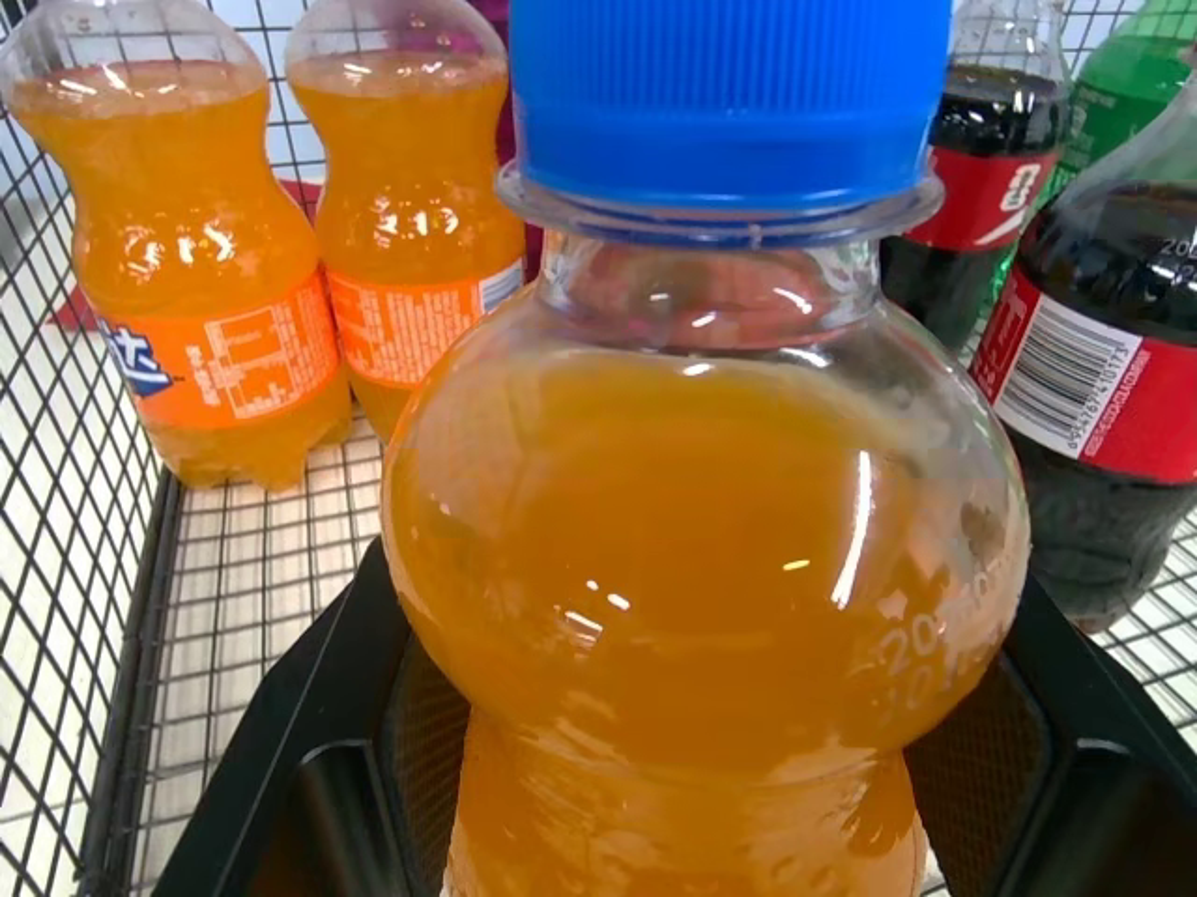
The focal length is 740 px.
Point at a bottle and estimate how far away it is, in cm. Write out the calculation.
Location: (143, 98)
Opposite edges: (79, 279), (285, 195)
Size in the image = √((285 − 79)² + (279 − 195)²) = 222 px
Physical size ≈ 6.2 cm
Depth = focal length × physical size ÷ size in the image = 740 × 6.2 ÷ 222 = 20.7 cm
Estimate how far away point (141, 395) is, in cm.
22.0
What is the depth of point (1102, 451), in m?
0.16
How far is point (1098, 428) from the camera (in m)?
0.16
